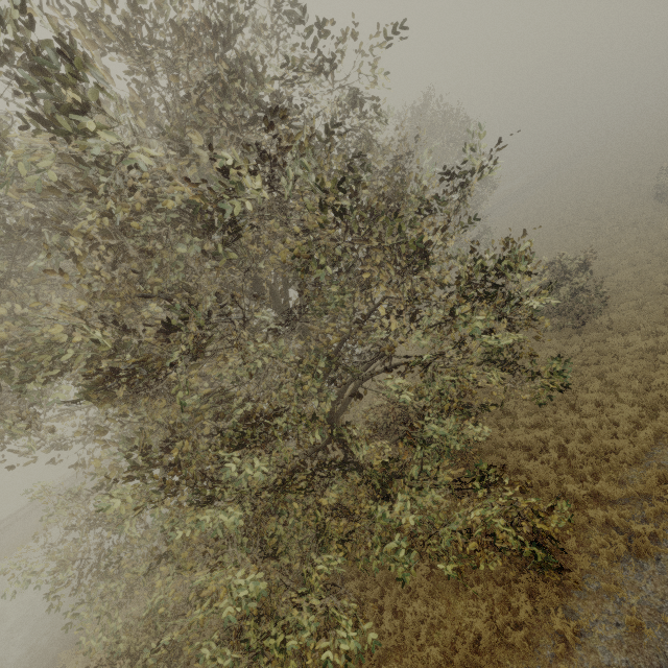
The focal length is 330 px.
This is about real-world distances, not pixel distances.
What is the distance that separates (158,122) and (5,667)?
22.8m

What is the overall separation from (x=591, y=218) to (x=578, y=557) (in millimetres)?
27999

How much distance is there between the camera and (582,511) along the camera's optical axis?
1002cm

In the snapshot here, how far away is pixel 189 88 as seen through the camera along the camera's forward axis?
15.9 feet

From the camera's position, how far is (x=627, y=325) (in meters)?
15.4

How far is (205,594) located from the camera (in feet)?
16.5

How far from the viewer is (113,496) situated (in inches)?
219

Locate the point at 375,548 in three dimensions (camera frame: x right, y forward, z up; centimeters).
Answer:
(87, 708, -455)

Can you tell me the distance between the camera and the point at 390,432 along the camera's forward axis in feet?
46.8

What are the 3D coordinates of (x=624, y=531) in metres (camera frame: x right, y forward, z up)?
(7.89, 9.07, -5.37)

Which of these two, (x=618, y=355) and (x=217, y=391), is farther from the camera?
(x=618, y=355)

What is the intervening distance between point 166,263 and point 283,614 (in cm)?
735

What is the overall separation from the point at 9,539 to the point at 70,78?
32.7 meters

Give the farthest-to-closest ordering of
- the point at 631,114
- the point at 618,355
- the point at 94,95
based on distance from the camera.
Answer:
the point at 631,114 → the point at 618,355 → the point at 94,95

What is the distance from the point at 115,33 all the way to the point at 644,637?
14813 millimetres

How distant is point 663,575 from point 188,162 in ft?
44.3

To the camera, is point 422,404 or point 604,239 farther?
point 604,239

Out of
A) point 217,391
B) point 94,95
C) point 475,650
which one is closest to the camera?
point 94,95

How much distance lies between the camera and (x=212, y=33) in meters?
4.75

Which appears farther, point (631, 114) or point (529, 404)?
point (631, 114)
